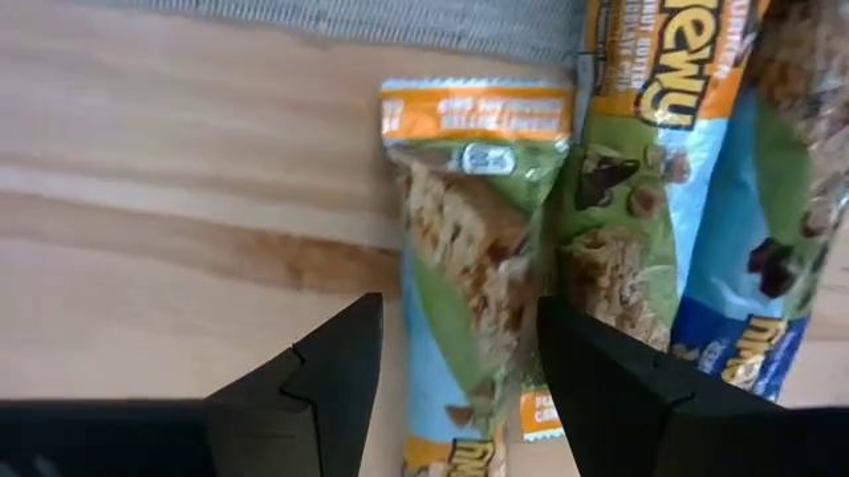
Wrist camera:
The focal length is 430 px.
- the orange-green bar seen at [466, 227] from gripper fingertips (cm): 2.9
